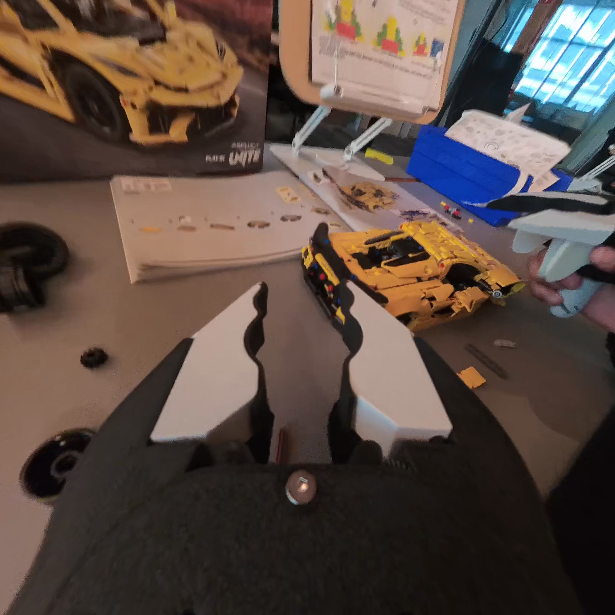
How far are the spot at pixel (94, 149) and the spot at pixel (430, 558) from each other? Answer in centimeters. ~42.5 centimeters
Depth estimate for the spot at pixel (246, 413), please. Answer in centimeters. ~6.8 centimeters
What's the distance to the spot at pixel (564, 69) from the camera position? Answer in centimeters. ~434.7 centimeters
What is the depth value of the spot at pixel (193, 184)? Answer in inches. ~13.9 inches
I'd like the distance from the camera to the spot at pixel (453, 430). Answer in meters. ~0.064 meters
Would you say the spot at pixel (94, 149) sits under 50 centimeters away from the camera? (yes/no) yes
